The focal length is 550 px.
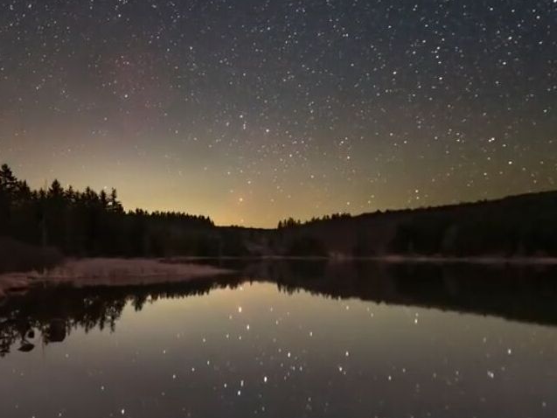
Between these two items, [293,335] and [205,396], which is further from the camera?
[293,335]

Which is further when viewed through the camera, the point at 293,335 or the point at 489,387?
the point at 293,335

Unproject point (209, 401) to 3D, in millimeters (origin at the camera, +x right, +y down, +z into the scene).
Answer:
(-1646, 4612, 12732)

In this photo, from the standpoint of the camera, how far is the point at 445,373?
16238 millimetres

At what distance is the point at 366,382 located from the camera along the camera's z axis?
14898mm

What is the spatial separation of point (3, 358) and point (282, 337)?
11.1 meters

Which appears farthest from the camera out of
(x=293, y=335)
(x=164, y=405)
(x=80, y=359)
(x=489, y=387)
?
(x=293, y=335)

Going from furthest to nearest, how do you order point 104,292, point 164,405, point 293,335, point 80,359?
1. point 104,292
2. point 293,335
3. point 80,359
4. point 164,405

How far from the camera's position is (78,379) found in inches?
587

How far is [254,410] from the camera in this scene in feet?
39.5

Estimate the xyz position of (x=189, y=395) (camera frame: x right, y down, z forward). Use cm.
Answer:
(-223, 469, 1331)

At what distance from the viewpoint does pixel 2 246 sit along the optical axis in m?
59.3

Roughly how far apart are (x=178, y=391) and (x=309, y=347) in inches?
307

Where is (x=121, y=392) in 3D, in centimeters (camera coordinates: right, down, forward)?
(-407, 476, 1356)

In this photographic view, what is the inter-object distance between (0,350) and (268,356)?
9604mm

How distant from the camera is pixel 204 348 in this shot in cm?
2064

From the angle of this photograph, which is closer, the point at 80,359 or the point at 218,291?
the point at 80,359

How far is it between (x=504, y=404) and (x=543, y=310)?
23210 mm

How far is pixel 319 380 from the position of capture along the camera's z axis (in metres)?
15.0

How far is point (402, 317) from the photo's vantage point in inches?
1187

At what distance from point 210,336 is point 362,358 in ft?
25.7

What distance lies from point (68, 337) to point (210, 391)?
36.8 feet

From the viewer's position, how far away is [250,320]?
29446 mm
